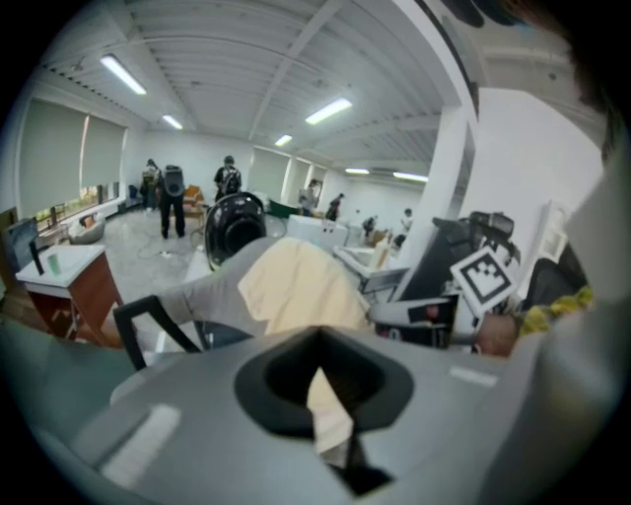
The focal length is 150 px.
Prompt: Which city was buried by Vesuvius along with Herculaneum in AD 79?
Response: Pompeii was buried along with Herculaneum.

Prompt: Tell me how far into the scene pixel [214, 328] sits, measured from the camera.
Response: 2.2 ft

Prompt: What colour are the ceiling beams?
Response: The ceiling beams are white.

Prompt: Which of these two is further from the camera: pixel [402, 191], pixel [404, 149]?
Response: pixel [402, 191]

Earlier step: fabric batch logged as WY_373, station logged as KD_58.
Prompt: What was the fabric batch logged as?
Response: The fabric batch was logged as WY_373.

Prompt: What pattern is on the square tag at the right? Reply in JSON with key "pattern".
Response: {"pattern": "black and white blocky marker"}

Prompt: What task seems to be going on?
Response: A gripper seems to be handling a piece of cream-coloured fabric.

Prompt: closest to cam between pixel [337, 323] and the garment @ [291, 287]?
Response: pixel [337, 323]

